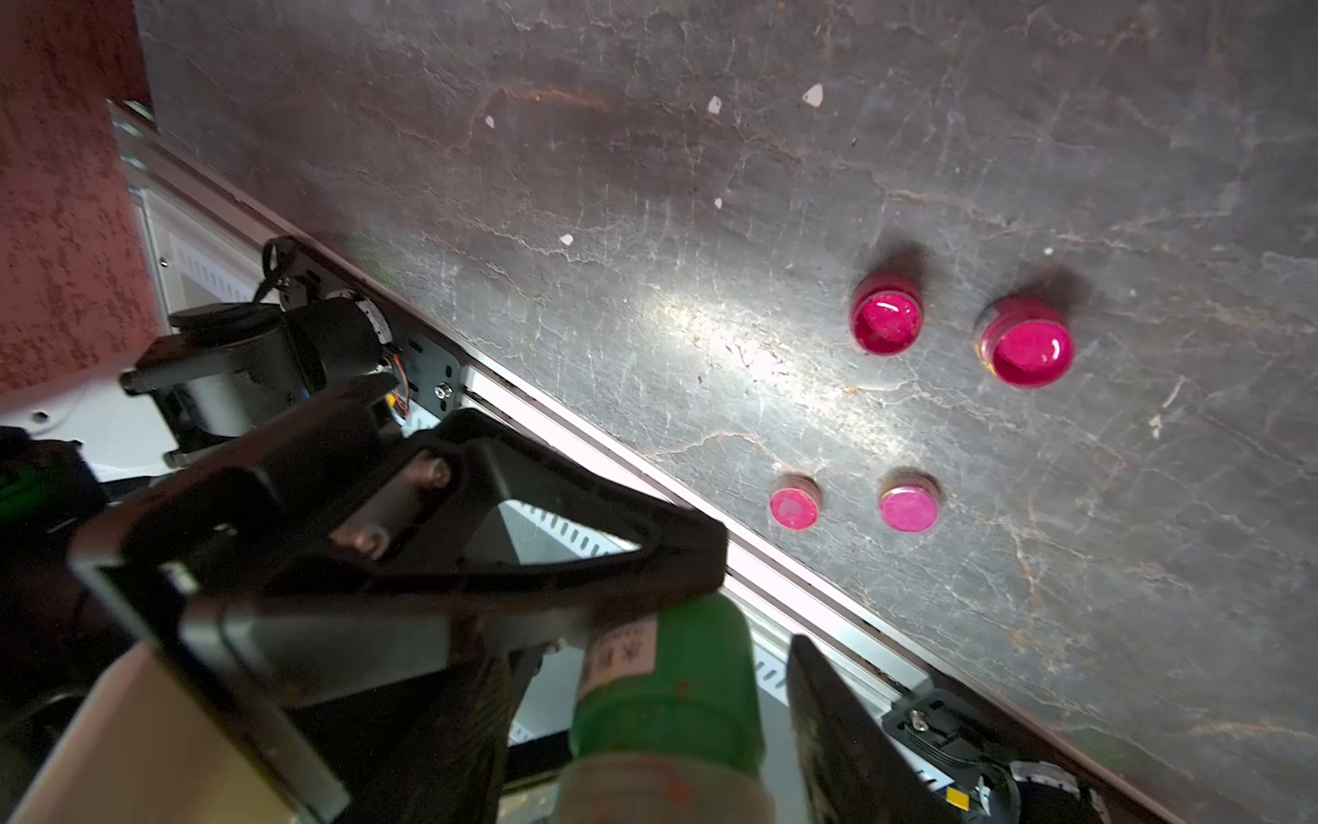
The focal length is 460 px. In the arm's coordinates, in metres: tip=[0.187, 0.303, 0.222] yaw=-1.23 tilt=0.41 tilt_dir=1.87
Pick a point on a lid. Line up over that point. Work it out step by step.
Lid: pixel (663, 792)
Where the gripper would land: (797, 343)
Offset right in the image ≈ 0.012 m (as if seen from straight overhead; perspective puts the point's pixel left of the landing spot)
Offset up in the image ≈ 0.016 m (as if seen from straight overhead; perspective puts the point's pixel below the landing spot)
Image right, in the arm's axes = (cos(yaw), sin(yaw)) = (cos(-1.23), sin(-1.23)) = (0.334, -0.942)
Image up, in the arm's axes = (-sin(yaw), cos(yaw)) = (0.942, 0.334)
Move = offset right × image right + offset up × image up = 0.012 × (0.334, -0.942) + 0.016 × (0.942, 0.334) = (0.019, -0.006) m
Goal = tip + move = (0.187, 0.303) + (0.019, -0.006) = (0.206, 0.297) m
Distance to move = √(0.019² + (-0.006)²) = 0.01992 m
Already lined up (within 0.02 m)? 0.01992 < 0.02, so yes
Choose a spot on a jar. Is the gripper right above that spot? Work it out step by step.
Jar: pixel (670, 684)
Where the gripper would land: (797, 343)
Offset right in the image ≈ 0.009 m (as if seen from straight overhead; perspective puts the point's pixel left of the landing spot)
Offset up in the image ≈ 0.019 m (as if seen from straight overhead; perspective puts the point's pixel below the landing spot)
Image right, in the arm's axes = (cos(yaw), sin(yaw)) = (cos(-1.23), sin(-1.23)) = (0.334, -0.942)
Image up, in the arm's axes = (-sin(yaw), cos(yaw)) = (0.942, 0.334)
Move = offset right × image right + offset up × image up = 0.009 × (0.334, -0.942) + 0.019 × (0.942, 0.334) = (0.021, -0.002) m
Goal = tip + move = (0.187, 0.303) + (0.021, -0.002) = (0.208, 0.301) m
Distance to move = √(0.021² + (-0.002)²) = 0.021 m
Lined up (within 0.02 m)? 0.021 ≥ 0.02, so no
